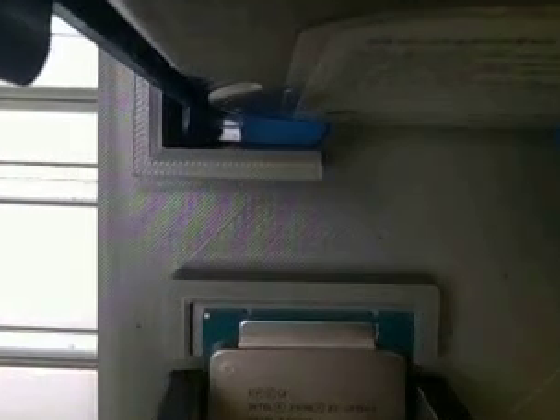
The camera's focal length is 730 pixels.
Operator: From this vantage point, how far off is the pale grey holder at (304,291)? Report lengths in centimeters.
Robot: 15.6 centimeters
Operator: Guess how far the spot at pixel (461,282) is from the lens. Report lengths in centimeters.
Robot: 16.6 centimeters
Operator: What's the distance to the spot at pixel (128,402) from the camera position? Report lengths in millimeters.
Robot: 166 millimeters
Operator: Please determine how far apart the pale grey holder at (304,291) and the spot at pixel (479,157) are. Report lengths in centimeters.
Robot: 4.9 centimeters
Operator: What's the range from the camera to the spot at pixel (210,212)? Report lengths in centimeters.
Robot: 16.3 centimeters
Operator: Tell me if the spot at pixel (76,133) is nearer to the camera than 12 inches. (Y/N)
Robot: Y
